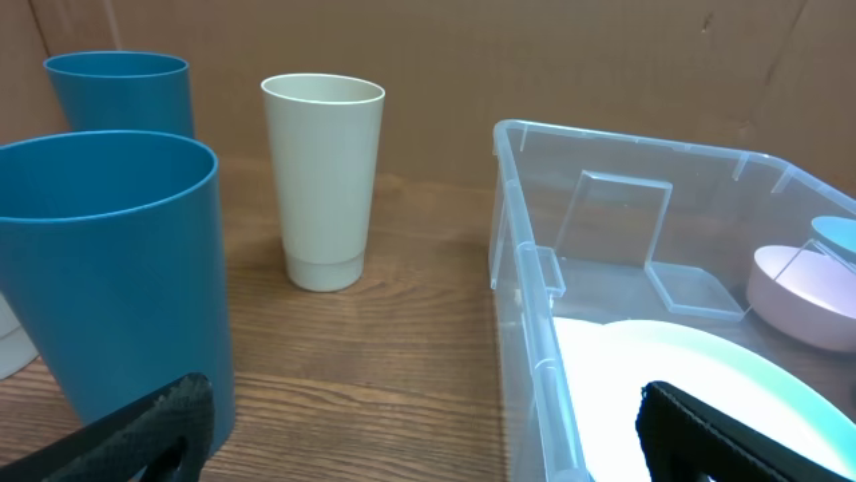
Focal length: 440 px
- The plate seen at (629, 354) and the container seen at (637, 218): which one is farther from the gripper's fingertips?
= container
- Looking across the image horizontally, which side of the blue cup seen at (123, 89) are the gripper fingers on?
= right
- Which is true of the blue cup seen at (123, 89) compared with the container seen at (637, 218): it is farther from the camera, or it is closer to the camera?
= closer
